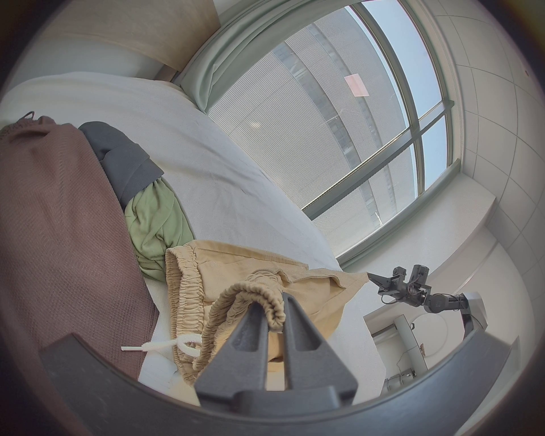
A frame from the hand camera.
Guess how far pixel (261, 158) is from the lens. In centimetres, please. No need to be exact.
118 centimeters

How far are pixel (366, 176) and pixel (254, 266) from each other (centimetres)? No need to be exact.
148 centimeters

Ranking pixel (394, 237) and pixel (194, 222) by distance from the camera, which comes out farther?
pixel (394, 237)

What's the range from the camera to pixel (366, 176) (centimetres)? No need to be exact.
128 centimeters

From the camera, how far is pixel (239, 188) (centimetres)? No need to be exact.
50 centimeters

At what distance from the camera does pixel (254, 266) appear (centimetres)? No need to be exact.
29 centimeters

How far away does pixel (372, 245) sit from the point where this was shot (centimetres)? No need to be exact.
176 centimeters

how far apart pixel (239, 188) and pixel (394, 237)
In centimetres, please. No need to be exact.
221 centimeters

